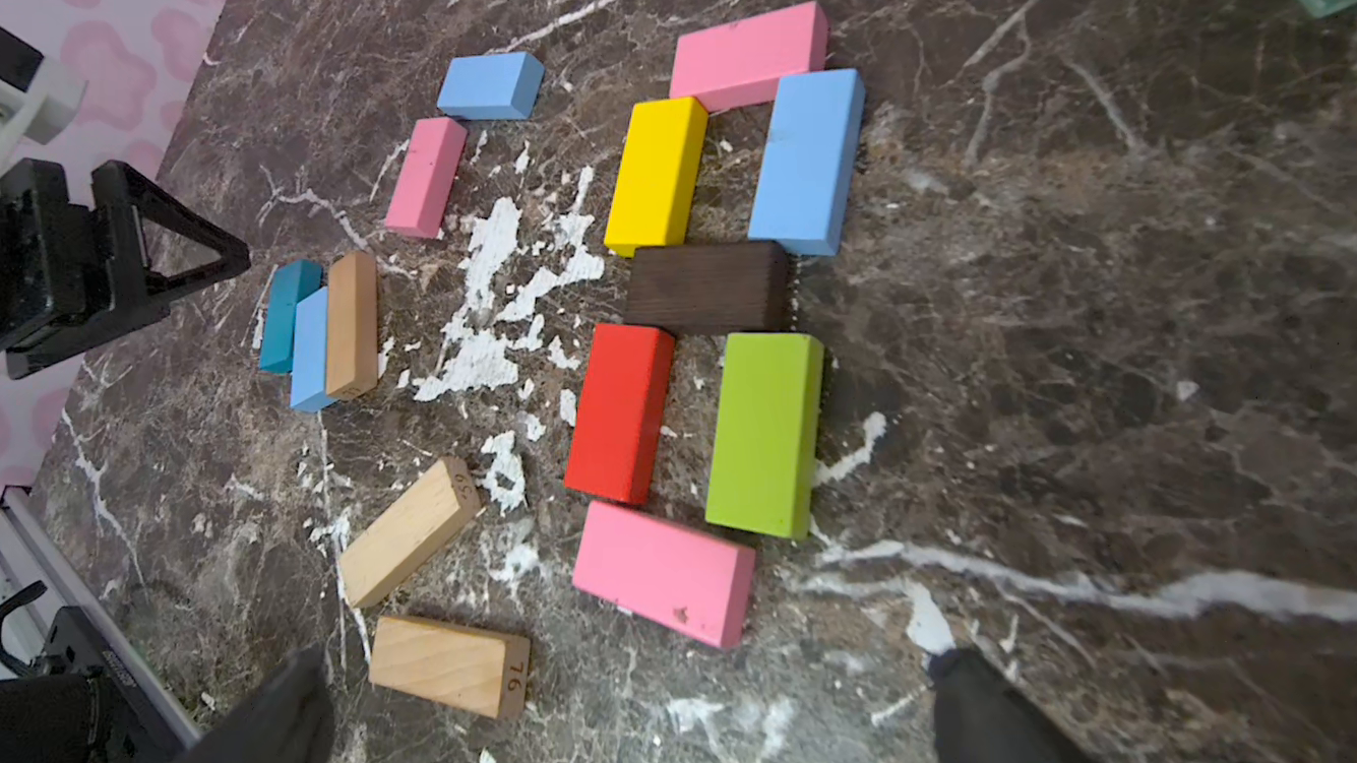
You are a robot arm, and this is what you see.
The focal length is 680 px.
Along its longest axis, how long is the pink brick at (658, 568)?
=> 2.4 inches
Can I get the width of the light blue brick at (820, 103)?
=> 1.2 inches
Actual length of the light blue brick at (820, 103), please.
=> 2.5 inches
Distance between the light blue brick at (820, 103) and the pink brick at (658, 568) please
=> 6.3 inches
